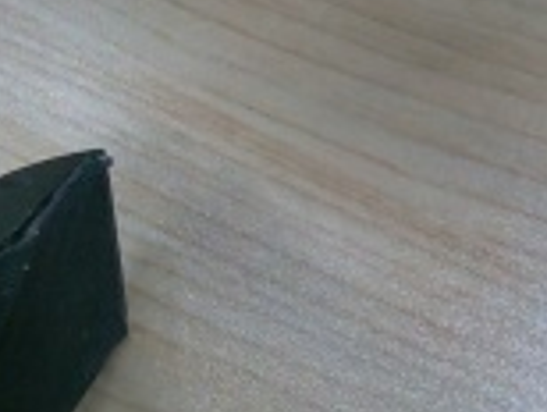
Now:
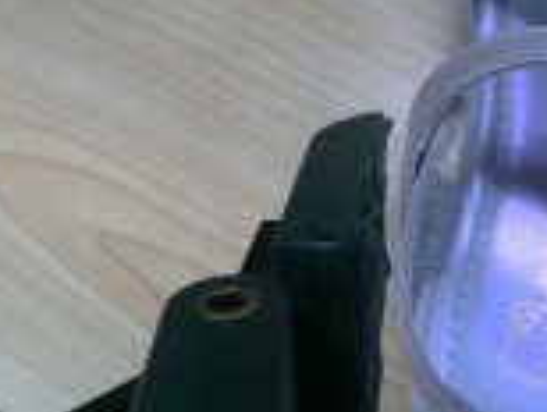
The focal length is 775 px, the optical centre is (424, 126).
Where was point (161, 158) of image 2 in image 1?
out of view
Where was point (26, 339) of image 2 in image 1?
out of view
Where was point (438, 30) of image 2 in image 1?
out of view
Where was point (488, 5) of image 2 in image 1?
out of view
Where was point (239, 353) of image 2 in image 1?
on the gripper
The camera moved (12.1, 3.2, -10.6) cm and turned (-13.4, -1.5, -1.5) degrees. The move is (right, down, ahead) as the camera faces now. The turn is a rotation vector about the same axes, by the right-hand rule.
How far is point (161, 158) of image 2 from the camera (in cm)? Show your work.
In image 1: out of view, so can't triangulate
Depth by eye ≈ 19.4 cm
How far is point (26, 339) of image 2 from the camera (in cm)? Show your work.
In image 1: out of view, so can't triangulate
Depth by eye ≈ 18.3 cm
